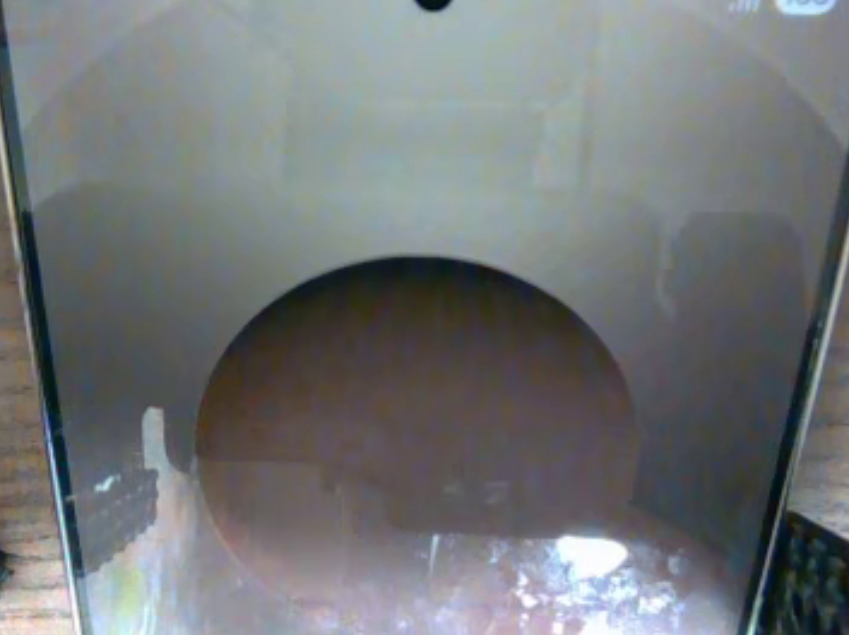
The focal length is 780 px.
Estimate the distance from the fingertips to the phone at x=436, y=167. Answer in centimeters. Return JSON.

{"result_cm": 5.0}

